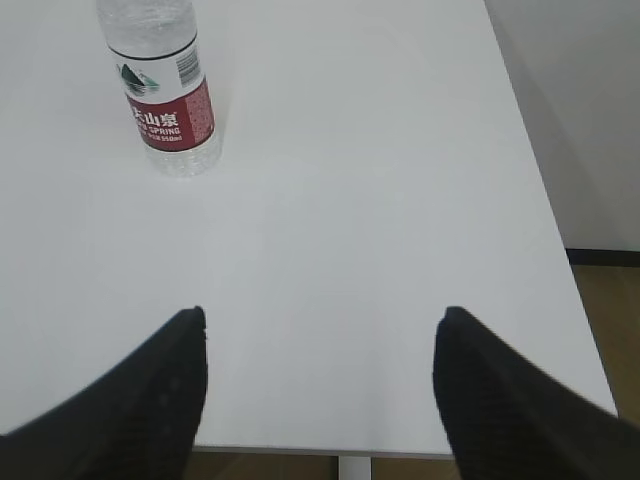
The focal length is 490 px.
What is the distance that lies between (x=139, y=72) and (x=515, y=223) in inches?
12.49

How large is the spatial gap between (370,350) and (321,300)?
5.2 centimetres

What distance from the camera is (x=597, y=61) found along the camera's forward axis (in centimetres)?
76.0

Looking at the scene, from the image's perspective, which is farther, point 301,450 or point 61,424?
point 301,450

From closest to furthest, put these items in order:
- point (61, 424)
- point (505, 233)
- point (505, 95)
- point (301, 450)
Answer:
point (61, 424) < point (301, 450) < point (505, 233) < point (505, 95)

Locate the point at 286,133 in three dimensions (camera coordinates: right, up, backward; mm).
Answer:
(-35, 86, -474)

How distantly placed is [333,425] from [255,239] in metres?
0.156

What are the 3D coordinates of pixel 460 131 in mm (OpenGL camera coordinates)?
(136, 89, -484)

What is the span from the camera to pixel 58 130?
463 mm

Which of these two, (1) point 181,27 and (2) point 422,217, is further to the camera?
(2) point 422,217

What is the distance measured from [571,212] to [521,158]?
72.1 centimetres

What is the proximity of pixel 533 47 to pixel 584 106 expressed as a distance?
16.4cm

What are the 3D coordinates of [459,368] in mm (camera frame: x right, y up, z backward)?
(29, -30, -102)

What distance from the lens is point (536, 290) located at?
37.7 centimetres

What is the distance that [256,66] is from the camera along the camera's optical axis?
532mm

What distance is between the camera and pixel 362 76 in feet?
1.736

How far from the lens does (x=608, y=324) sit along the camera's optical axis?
1.164 metres

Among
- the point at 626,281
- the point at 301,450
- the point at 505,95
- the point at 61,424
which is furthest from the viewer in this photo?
the point at 626,281

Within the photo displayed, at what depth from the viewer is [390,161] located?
0.457 meters

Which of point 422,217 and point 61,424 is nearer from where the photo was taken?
point 61,424

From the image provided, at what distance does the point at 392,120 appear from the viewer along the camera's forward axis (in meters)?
0.491

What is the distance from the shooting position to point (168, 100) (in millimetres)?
364

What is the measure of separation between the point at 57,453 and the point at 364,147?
0.421 meters
